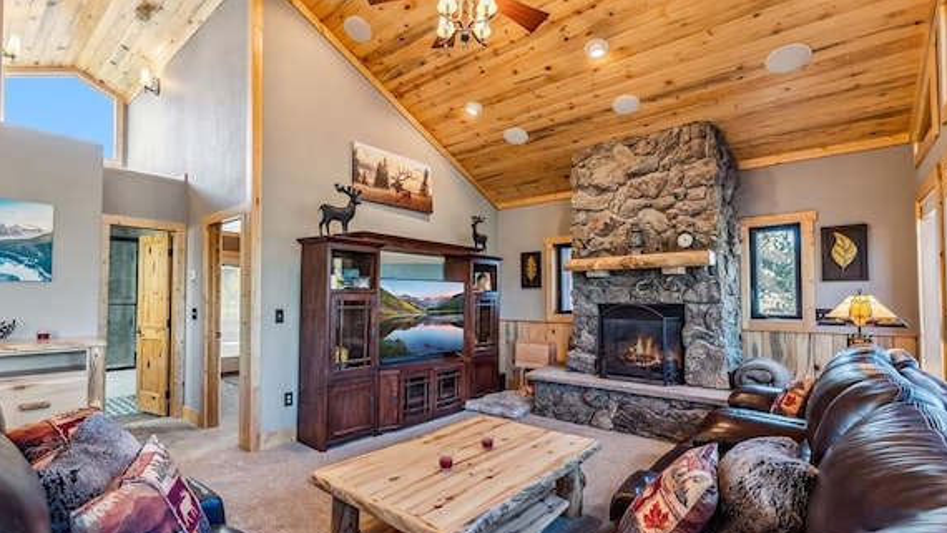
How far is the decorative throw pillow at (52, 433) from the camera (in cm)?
150.1
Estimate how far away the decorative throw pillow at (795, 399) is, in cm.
257.1
